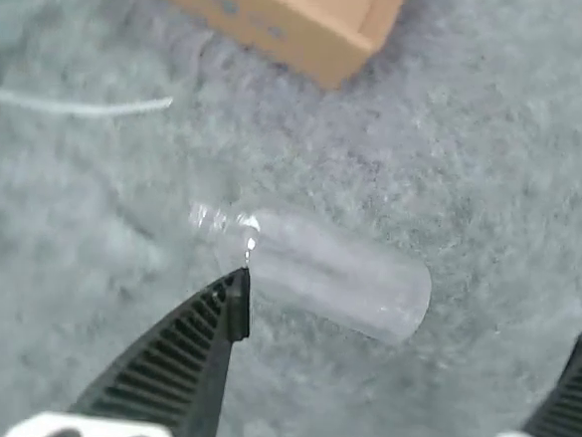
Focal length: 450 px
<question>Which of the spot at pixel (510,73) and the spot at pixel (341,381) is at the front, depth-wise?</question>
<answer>The spot at pixel (341,381), by the look of it.</answer>
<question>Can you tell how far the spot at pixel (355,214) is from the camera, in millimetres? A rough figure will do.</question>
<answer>Around 230 mm.</answer>
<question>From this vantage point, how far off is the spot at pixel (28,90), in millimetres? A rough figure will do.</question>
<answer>The depth is 203 mm.</answer>
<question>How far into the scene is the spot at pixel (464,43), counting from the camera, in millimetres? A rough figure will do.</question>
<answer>Roughly 253 mm.</answer>
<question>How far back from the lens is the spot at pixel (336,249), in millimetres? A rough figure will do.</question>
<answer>Roughly 224 mm.</answer>
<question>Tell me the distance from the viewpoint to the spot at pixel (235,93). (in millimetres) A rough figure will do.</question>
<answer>Estimated at 222 mm.</answer>
